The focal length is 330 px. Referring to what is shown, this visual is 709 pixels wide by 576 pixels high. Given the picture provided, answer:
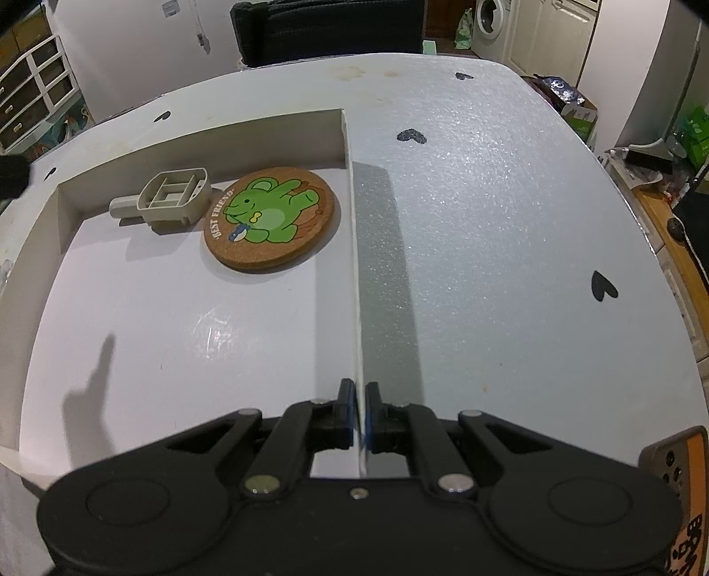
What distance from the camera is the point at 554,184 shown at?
0.797 feet

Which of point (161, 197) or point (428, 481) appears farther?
point (161, 197)

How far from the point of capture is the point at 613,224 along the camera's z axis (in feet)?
0.730

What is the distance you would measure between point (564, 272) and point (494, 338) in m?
0.081

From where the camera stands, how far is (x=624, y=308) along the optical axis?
0.607 feet

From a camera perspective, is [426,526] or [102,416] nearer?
[426,526]

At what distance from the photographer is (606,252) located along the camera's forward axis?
0.208 m

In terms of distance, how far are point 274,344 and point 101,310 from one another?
0.508 ft

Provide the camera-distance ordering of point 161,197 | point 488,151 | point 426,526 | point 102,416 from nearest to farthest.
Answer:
point 426,526 → point 102,416 → point 161,197 → point 488,151

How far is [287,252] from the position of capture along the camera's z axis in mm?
201

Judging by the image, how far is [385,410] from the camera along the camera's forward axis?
0.099 metres

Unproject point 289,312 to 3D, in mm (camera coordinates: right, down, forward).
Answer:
(-43, 3, 191)

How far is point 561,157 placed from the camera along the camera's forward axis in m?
0.263

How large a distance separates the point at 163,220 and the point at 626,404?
1.218ft

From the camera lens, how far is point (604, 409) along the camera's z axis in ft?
0.506

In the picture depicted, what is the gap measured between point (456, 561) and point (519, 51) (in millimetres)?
2541

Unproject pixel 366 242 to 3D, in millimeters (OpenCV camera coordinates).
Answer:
(3, -43, 215)
